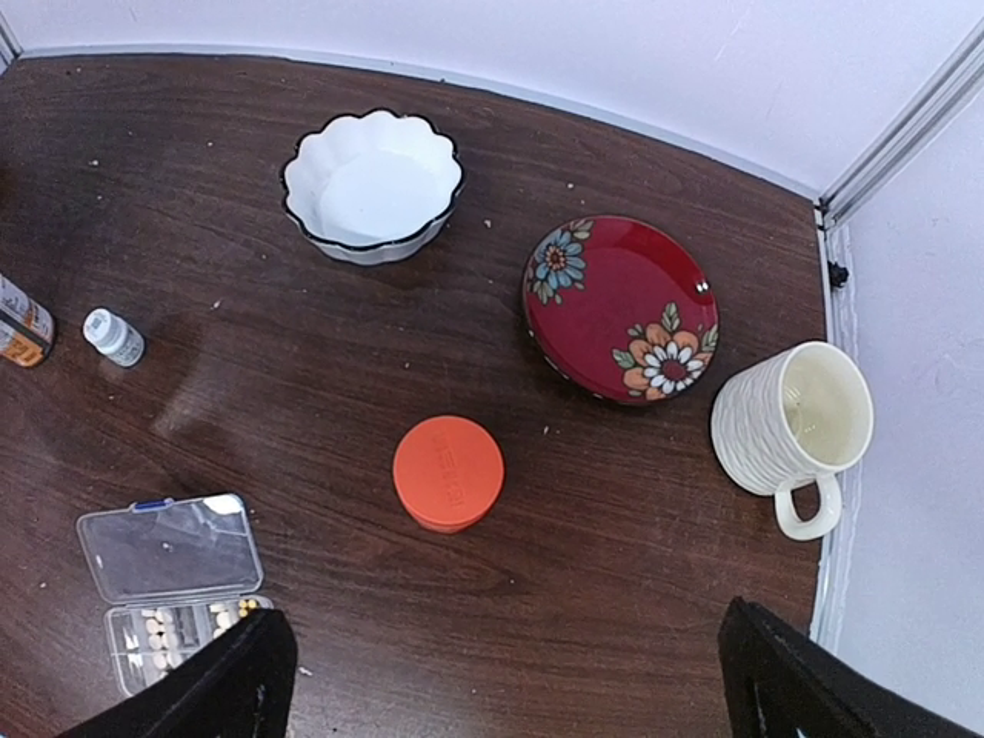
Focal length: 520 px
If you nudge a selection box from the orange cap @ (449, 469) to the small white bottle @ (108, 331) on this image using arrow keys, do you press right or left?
left
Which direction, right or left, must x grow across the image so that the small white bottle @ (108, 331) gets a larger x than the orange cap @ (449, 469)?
left
